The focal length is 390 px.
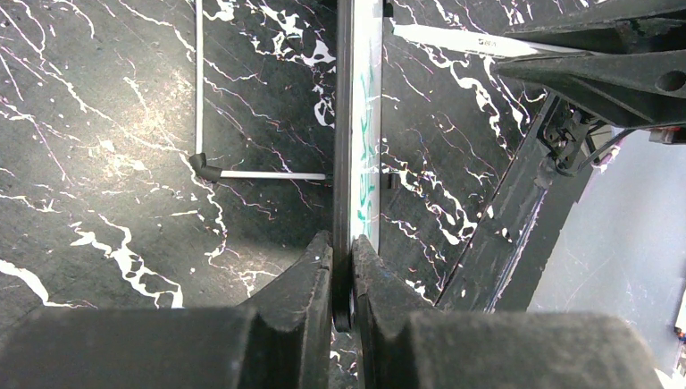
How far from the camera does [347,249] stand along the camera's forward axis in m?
0.126

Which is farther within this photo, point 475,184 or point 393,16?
point 475,184

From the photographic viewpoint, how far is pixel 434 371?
0.030m

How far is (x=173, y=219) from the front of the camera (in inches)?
10.72

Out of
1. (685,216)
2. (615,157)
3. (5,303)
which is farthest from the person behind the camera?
(685,216)

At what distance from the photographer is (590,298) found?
1.678ft

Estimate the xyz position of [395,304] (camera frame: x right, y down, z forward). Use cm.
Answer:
(1.1, 2.3, 7.9)

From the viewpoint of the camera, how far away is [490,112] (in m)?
0.432

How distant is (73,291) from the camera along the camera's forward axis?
243 millimetres

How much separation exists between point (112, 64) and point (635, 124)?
31.6 centimetres

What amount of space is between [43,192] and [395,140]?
0.895ft

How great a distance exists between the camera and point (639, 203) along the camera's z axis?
0.582 metres

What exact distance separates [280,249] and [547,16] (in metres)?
0.457

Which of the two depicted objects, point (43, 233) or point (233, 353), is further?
point (43, 233)

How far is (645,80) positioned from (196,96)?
0.265 metres

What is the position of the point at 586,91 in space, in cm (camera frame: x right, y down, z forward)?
(12.5, -5.3, 19.5)

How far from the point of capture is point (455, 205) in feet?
1.314

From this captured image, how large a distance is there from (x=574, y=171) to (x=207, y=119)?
0.456 meters

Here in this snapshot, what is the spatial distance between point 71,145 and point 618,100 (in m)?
0.313

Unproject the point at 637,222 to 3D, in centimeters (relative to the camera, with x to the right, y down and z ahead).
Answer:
(45.1, 4.2, 57.8)

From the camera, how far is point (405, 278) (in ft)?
1.203

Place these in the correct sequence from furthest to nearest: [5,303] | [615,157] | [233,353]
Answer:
[615,157] > [5,303] > [233,353]

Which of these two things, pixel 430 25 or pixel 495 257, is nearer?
pixel 430 25
